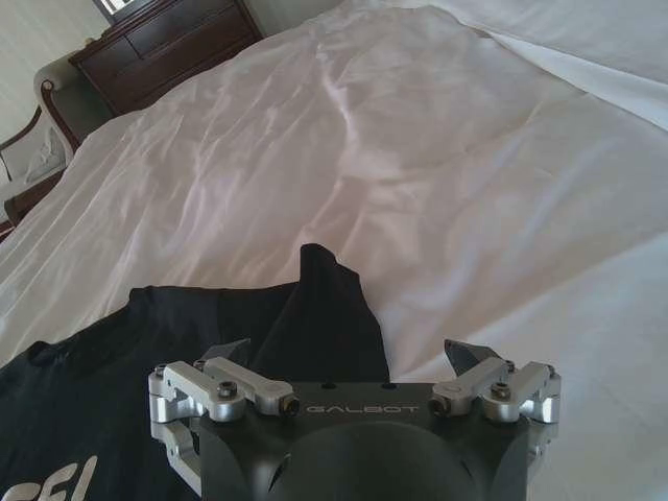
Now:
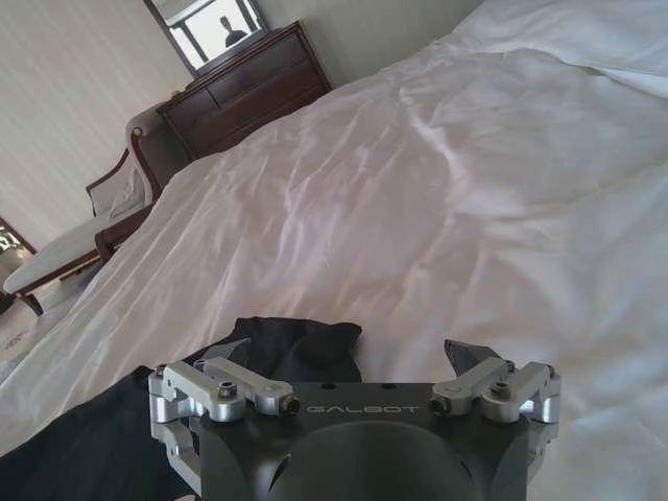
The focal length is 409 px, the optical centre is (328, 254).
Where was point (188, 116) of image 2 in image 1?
[107, 68]
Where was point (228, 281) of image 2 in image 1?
[130, 250]
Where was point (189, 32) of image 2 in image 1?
out of view
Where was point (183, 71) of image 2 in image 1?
[97, 16]
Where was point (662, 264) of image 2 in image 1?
[495, 225]
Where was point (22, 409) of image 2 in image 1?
out of view
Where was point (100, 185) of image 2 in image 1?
[12, 146]
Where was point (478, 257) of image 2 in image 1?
[356, 220]
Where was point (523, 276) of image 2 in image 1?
[389, 238]
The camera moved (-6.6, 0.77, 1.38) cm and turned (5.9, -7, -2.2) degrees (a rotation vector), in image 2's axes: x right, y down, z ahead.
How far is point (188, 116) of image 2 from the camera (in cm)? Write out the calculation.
In image 1: (107, 68)
Lens distortion: small
Corrected for the turn = (107, 68) rotated by (-5.9, 7, 2.2) degrees = (181, 118)
Parallax in x = 181 - 188 = -7 px, too small to triangulate
Depth by eye ~ 281.6 cm
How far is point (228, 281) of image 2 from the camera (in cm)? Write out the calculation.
In image 1: (130, 250)
Lens distortion: small
Corrected for the turn = (130, 250) rotated by (-5.9, 7, 2.2) degrees = (187, 285)
Parallax in x = 187 - 228 = -41 px
Pixels from centre = 187 - 328 = -141 px
Depth = (focal length * move right - pixels from centre * move ahead) / parallax = (409 * (-6.6) - (-141) * 1.38) / (-41) = (-2699.4 - (-194.58)) / (-41) = -2504.82 / (-41) = 61.1 cm
